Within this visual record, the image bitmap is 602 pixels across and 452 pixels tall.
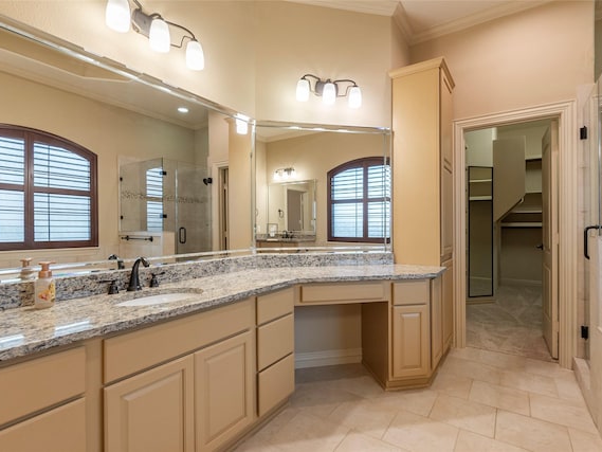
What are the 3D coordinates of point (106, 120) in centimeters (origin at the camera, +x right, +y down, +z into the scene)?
(-102, -56, 164)

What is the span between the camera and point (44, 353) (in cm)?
96

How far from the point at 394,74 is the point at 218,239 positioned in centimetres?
195

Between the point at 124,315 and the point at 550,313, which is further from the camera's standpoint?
the point at 550,313

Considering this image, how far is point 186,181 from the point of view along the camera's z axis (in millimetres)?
2044

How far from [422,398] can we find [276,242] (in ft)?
4.95

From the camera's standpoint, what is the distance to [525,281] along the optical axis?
5.39 m

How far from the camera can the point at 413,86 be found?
2495mm

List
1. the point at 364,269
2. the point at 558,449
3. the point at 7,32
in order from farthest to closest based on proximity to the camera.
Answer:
the point at 364,269 > the point at 558,449 > the point at 7,32

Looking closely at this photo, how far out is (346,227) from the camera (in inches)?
104

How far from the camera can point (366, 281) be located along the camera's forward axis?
2087mm

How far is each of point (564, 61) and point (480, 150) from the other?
2430mm

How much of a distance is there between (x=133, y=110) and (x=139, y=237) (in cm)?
72

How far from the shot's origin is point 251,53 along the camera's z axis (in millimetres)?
2449

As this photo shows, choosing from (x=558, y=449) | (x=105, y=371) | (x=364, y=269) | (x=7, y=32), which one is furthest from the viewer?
(x=364, y=269)

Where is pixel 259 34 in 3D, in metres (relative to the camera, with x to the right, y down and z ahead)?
(-0.33, -1.52, 2.47)

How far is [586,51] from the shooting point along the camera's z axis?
7.69 ft

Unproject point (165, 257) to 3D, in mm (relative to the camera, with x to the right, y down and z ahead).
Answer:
(-818, 192, 1883)

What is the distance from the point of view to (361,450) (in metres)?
1.61

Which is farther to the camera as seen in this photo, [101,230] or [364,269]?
[364,269]

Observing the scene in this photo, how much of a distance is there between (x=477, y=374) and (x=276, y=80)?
9.20 ft

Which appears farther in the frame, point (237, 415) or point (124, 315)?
point (237, 415)

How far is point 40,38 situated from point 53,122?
36cm
